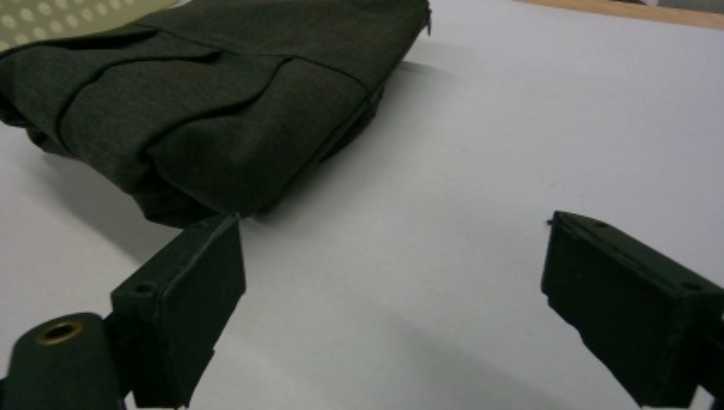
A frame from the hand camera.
[request] How far does the basket at (x=69, y=19) lie from the point of view of this shot?
a: 0.339 m b: 0.210 m c: 0.545 m
[reply] a
[request] What distance is the point at (x=294, y=147) from the camera at?
a: 0.180 m b: 0.331 m
[reply] a
[request] Would you say the garment at (x=212, y=94) sits under 0.43 m away from the camera?
a: No b: Yes
[reply] b
[request] I want to know how far the point at (x=514, y=139) is from the camera.
a: 0.225 m b: 0.345 m c: 0.146 m
[reply] a
[request] Estimate how far from the lens the point at (x=533, y=243) is.
a: 0.173 m b: 0.285 m
[reply] a
[request] Tell me the distance from the viewpoint to the point at (x=55, y=163).
a: 0.128 m b: 0.069 m c: 0.238 m
[reply] c
[request] Range to the point at (x=152, y=374)?
a: 0.137 m b: 0.064 m c: 0.294 m d: 0.632 m
[reply] b
